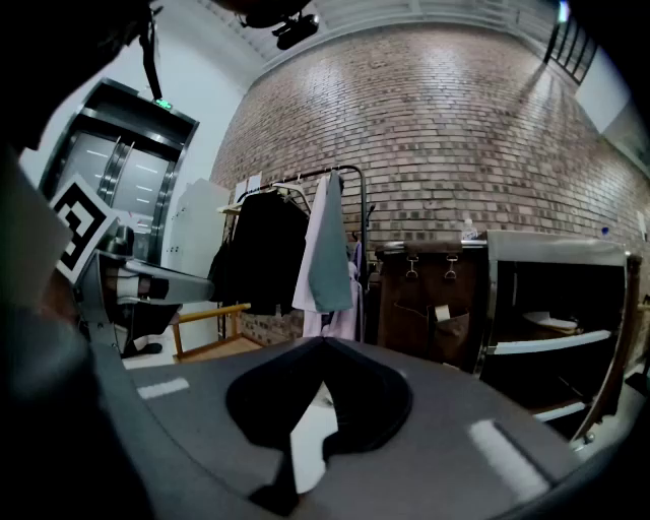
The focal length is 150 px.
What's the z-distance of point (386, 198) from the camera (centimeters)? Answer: Around 85.3 cm.
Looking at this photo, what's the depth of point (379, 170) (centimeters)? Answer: Around 88.1 cm.
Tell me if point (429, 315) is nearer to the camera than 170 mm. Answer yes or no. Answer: No.
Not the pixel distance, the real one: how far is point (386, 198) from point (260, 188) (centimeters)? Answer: Around 86.9 cm.
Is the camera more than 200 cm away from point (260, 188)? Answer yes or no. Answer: No.
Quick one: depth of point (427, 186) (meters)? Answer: Around 0.752 m.
